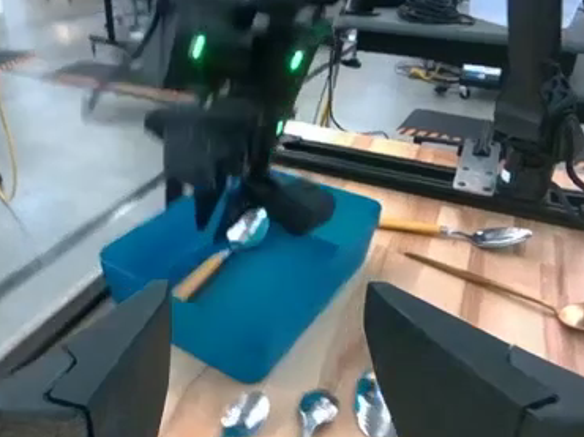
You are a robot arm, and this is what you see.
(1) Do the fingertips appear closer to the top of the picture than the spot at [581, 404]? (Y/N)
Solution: Y.
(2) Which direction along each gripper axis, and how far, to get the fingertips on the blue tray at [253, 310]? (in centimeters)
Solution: right: 1.7, down: 20.7 and forward: 34.6
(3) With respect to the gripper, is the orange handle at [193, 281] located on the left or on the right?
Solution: left
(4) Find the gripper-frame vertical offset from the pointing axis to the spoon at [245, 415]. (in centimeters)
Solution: down: 22.1
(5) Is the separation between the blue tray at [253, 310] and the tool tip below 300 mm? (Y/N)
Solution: N.
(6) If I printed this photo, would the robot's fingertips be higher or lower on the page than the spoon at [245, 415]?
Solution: Higher.
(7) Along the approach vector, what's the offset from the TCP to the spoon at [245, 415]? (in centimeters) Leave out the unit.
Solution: 21.4
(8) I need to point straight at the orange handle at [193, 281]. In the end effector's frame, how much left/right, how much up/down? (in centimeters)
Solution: left: 4.3 and down: 19.1
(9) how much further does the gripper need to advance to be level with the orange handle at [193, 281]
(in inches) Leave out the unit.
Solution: 14.8
